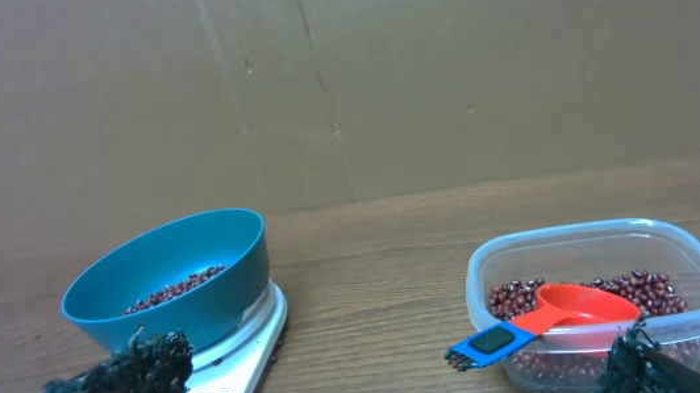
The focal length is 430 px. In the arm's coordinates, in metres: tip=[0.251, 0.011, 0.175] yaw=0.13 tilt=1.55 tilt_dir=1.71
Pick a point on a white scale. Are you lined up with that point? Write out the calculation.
White scale: at (229, 366)
Where the gripper would land if it went straight down: below the image
Offset right in the image ≈ -0.178 m
Offset up in the image ≈ 0.184 m
Image right, in the arm's axes = (cos(yaw), sin(yaw)) = (cos(0.13), sin(0.13)) = (0.992, 0.130)
Image up, in the arm's axes = (-sin(yaw), cos(yaw)) = (-0.130, 0.992)
Move = offset right × image right + offset up × image up = -0.178 × (0.992, 0.130) + 0.184 × (-0.130, 0.992) = (-0.200, 0.159) m
Target = tip + move = (0.251, 0.011) + (-0.200, 0.159) = (0.051, 0.170) m
Length of the move = √((-0.200)² + 0.159²) = 0.256 m
Lined up (within 0.02 m)? 0.256 ≥ 0.02, so no
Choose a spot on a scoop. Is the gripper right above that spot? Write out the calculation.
Scoop: at (575, 305)
Where the gripper would land if it went straight down: below the image
Offset right in the image ≈ 0.091 m
Offset up in the image ≈ 0.156 m
Image right, in the arm's axes = (cos(yaw), sin(yaw)) = (cos(0.13), sin(0.13)) = (0.992, 0.130)
Image up, in the arm's axes = (-sin(yaw), cos(yaw)) = (-0.130, 0.992)
Move = offset right × image right + offset up × image up = 0.091 × (0.992, 0.130) + 0.156 × (-0.130, 0.992) = (0.070, 0.167) m
Target = tip + move = (0.251, 0.011) + (0.070, 0.167) = (0.321, 0.178) m
Length of the move = √(0.070² + 0.167²) = 0.181 m
Lined up (within 0.02 m)? 0.181 ≥ 0.02, so no
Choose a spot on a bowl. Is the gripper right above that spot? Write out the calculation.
Bowl: at (215, 237)
Where the gripper would land if it went straight down: below the image
Offset right in the image ≈ -0.222 m
Offset up in the image ≈ 0.312 m
Image right, in the arm's axes = (cos(yaw), sin(yaw)) = (cos(0.13), sin(0.13)) = (0.992, 0.130)
Image up, in the arm's axes = (-sin(yaw), cos(yaw)) = (-0.130, 0.992)
Move = offset right × image right + offset up × image up = -0.222 × (0.992, 0.130) + 0.312 × (-0.130, 0.992) = (-0.261, 0.281) m
Target = tip + move = (0.251, 0.011) + (-0.261, 0.281) = (-0.010, 0.292) m
Length of the move = √((-0.261)² + 0.281²) = 0.384 m
Lined up (within 0.02 m)? 0.384 ≥ 0.02, so no
